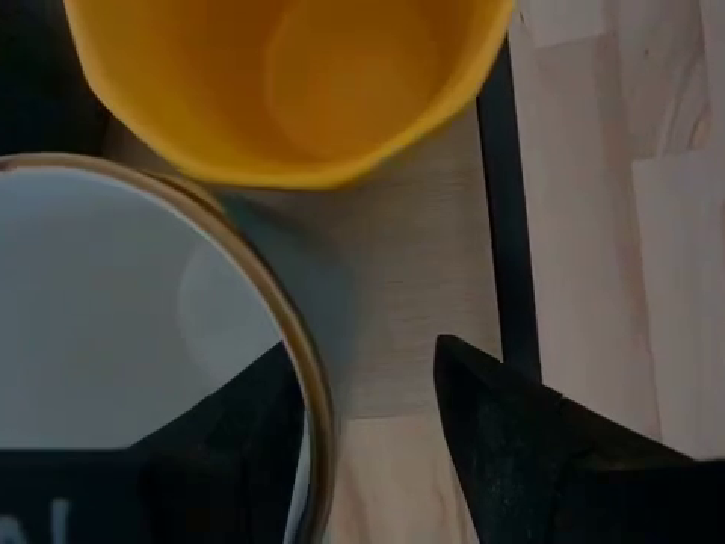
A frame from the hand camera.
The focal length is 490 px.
Comparing the spot at 555,321 and the spot at 15,336, the more distant object is the spot at 555,321.
The depth of the spot at 182,448 is 59 millimeters.
Straight-line distance, the spot at 698,160 to the spot at 580,302: 108 millimeters.
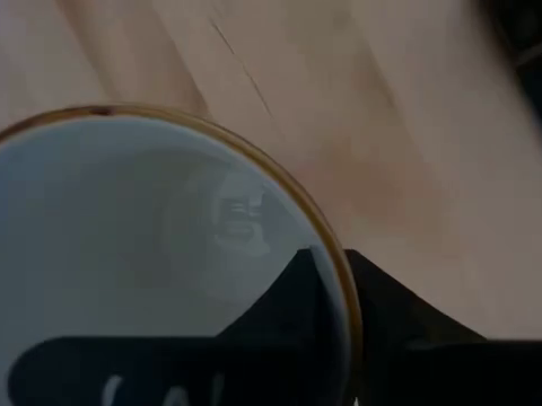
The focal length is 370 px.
The depth of the spot at 199,102 is 209 millimeters.
Straight-line distance, the spot at 173,71 to the spot at 313,158: 93 millimeters.
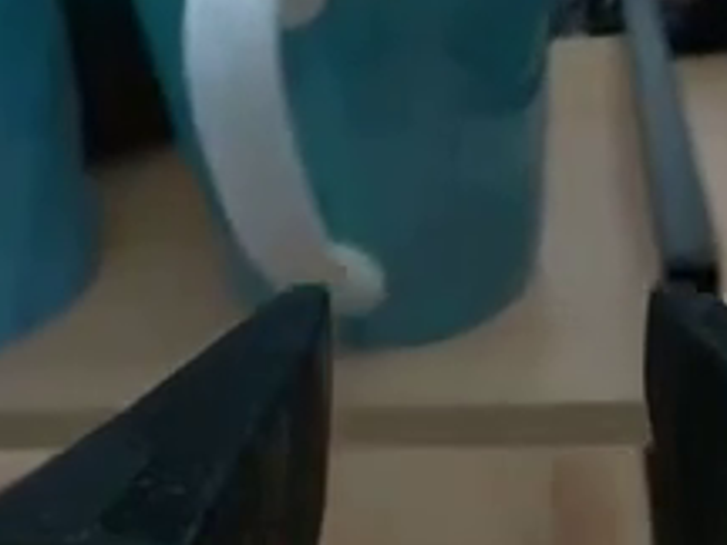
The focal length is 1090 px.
The depth of the spot at 62,210 is 267 millimeters.
Straight-line distance, the spot at 254,499 to the spot at 62,210: 206 millimeters.
